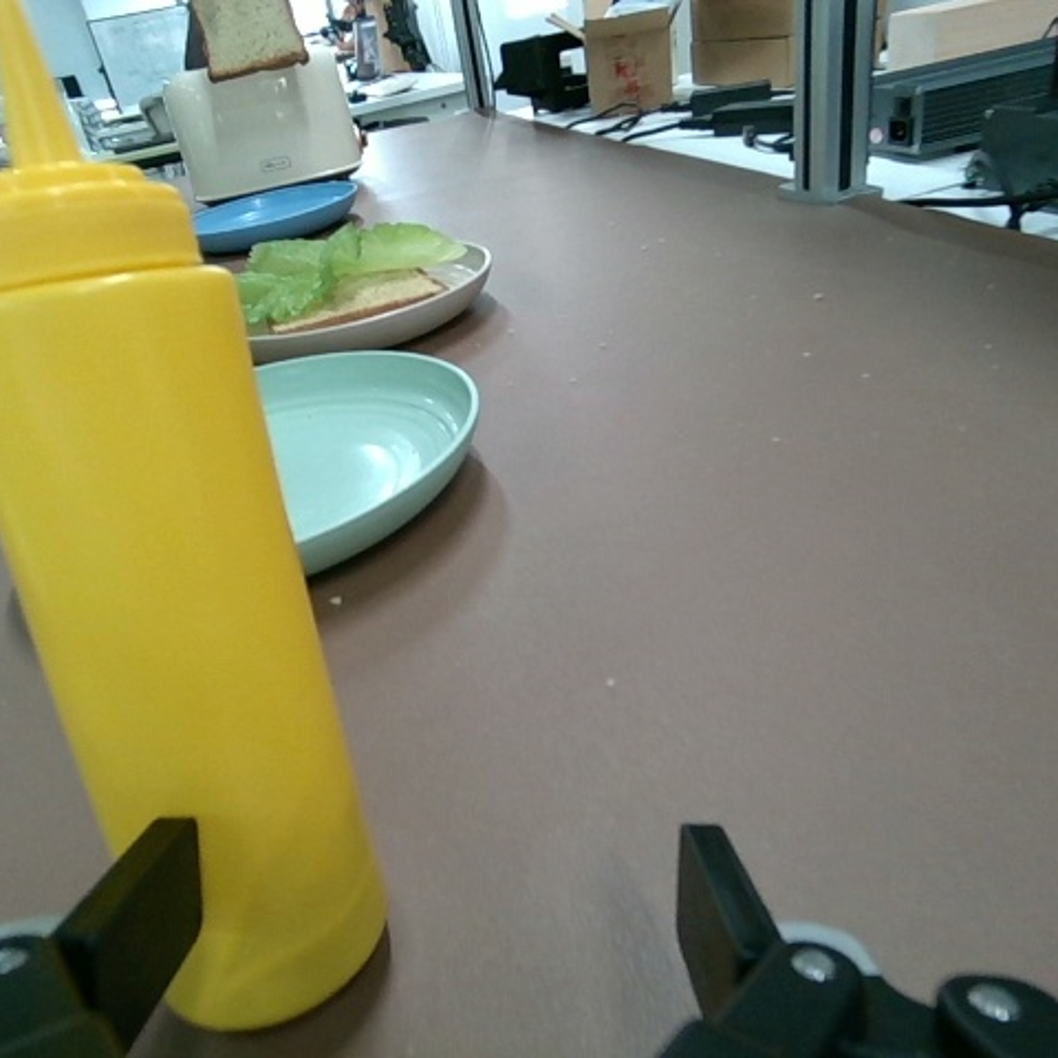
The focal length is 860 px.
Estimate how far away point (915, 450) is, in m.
0.32
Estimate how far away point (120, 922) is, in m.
0.12
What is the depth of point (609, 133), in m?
1.14
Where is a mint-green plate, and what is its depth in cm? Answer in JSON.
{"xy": [369, 428], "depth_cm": 40.5}
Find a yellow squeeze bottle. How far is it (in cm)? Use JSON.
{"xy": [89, 342], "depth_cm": 11.5}
